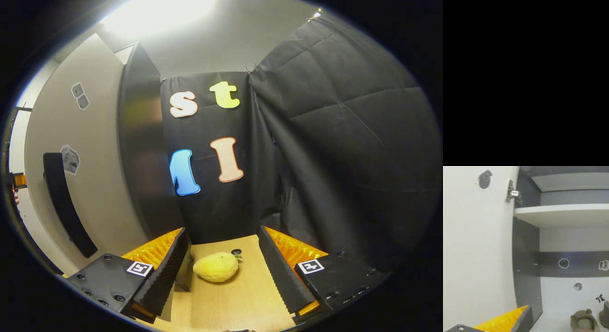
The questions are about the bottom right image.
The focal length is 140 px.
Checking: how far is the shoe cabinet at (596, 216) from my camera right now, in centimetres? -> It's roughly 33.1 cm from the lens.
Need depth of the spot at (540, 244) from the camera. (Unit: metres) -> 0.569 m or so.
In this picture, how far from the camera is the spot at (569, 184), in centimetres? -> Depth: 48.7 cm.
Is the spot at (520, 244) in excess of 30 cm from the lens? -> yes
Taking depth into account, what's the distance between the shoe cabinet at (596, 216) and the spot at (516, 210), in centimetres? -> 21.9 cm or so.
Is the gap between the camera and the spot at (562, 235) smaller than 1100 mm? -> yes
